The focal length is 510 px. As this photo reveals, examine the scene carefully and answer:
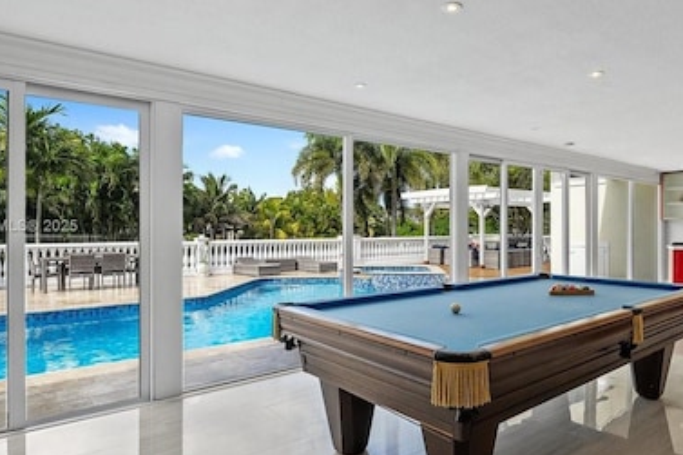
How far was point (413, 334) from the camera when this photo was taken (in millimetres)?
2312

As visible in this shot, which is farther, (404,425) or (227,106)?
(227,106)

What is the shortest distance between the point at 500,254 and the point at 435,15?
4449 mm

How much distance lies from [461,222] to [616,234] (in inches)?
185

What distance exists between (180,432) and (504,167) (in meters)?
4.95

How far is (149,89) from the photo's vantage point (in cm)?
398

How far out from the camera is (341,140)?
17.3ft

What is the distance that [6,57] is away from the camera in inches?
138

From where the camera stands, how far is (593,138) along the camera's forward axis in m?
6.16

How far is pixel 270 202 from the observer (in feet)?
19.0

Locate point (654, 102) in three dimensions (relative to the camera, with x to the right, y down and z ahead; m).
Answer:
(2.92, -1.17, 4.28)

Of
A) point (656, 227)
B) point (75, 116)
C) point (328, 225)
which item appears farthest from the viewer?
point (656, 227)

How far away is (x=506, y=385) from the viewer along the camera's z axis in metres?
2.01

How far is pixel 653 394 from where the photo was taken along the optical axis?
3.36m

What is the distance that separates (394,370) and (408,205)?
563 cm

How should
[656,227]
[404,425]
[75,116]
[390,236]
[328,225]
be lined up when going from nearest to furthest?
1. [404,425]
2. [75,116]
3. [328,225]
4. [390,236]
5. [656,227]

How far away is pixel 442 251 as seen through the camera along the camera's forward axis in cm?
773

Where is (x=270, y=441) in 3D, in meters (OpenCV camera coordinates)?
(-0.39, 1.28, 3.14)

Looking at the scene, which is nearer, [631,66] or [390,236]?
[631,66]

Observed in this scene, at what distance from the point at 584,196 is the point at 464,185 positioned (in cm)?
326

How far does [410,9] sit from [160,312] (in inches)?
111

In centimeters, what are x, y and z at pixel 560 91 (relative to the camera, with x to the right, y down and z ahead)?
(191, -118, 413)
